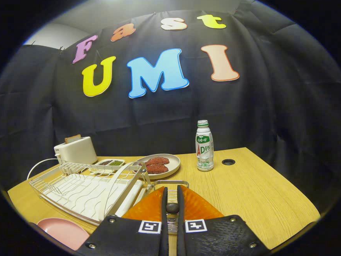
> What's nearer the camera in this picture, the table at pixel (255, 194) or the white dish rack at pixel (84, 188)? Answer in a sentence.
I'd say the table.
> Let me know how far beyond point (229, 206) the white drink bottle at pixel (204, 145) sits along the viewing direction. Tell me briefly.
by 0.188 m
> Can you tell if point (241, 182) is closer to the camera than the white toaster at pixel (76, 150)?
yes
> Estimate depth: point (245, 156). Answer in a sentence.
That's 0.463 m.
